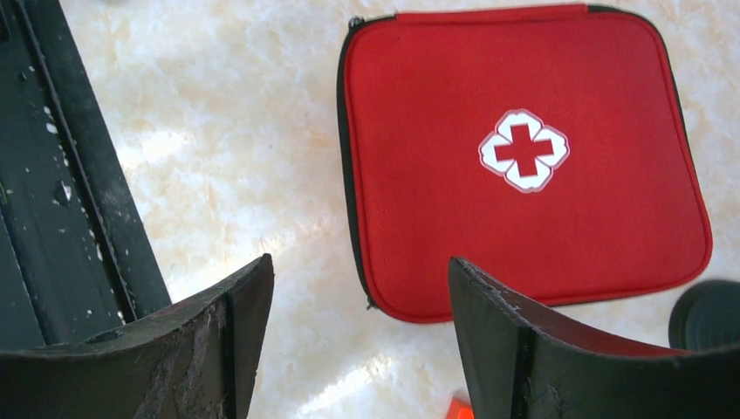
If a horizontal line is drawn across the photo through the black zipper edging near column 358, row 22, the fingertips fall below it.
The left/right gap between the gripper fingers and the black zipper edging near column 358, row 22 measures 0.5 cm to the left.
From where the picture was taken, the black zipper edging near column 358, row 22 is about 28.1 cm away.
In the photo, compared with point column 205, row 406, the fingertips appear higher.
